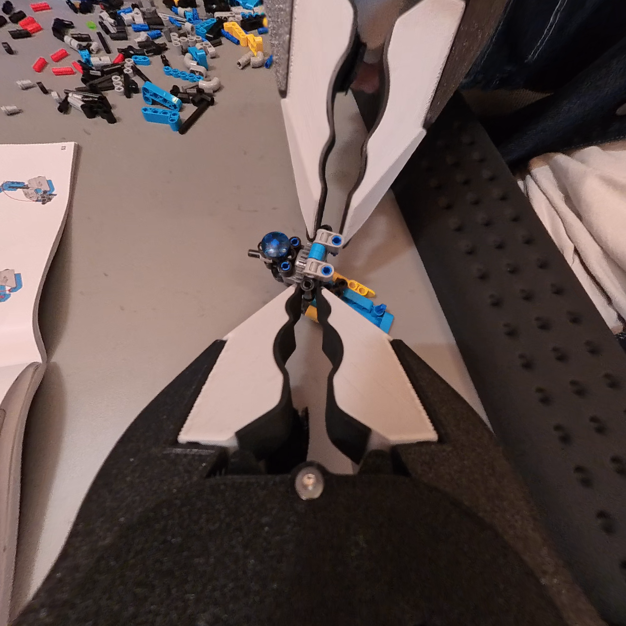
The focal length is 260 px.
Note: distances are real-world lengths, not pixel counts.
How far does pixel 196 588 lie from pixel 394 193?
10.40 inches

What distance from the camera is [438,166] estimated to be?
0.226 meters

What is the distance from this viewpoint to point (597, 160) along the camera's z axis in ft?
0.807

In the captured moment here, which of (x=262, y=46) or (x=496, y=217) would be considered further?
(x=262, y=46)

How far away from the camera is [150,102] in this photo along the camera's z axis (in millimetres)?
242

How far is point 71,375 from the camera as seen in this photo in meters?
0.154

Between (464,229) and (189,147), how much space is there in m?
0.240

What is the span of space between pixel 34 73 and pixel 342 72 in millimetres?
315

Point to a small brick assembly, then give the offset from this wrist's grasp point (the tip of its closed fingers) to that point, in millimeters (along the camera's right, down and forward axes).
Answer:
(305,262), offset (-4, -13, -10)

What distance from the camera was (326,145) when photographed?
121mm

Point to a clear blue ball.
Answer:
(275, 246)

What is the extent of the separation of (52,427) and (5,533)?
0.045 metres

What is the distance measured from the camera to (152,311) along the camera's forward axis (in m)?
0.174

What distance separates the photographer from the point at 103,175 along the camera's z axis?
209 mm

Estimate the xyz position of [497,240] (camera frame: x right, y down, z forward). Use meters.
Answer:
(0.141, -0.055, 0.201)

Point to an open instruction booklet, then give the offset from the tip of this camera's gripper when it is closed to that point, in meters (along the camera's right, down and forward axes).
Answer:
(30, 244), offset (-0.185, -0.031, 0.019)

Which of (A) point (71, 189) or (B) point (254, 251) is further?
(A) point (71, 189)

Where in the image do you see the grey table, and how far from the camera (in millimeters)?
[169, 244], 193 millimeters

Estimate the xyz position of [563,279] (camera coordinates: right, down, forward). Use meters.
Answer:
(0.180, -0.024, 0.188)

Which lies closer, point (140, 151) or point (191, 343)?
point (191, 343)

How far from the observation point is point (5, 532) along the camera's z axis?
0.395 feet
